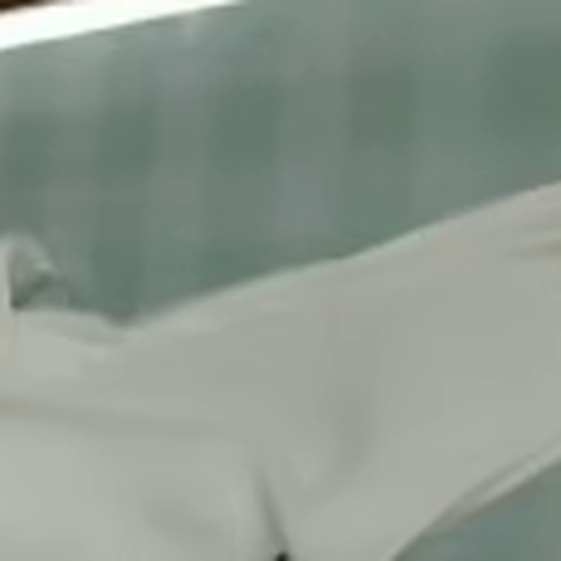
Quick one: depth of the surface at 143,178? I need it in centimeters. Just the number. 63.1
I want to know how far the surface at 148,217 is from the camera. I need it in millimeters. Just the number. 624
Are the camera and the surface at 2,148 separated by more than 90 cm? No.
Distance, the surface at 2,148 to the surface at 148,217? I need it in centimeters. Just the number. 12.1
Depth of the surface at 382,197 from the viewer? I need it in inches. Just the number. 21.8
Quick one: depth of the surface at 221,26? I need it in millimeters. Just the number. 619
